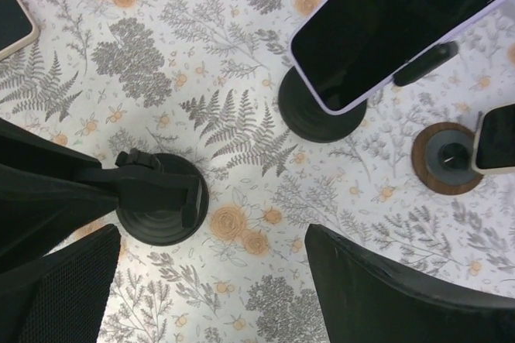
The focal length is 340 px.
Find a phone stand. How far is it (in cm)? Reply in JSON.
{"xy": [441, 154], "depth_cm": 41.3}
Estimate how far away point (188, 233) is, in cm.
39.7
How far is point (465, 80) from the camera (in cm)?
43.6
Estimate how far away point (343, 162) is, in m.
0.42
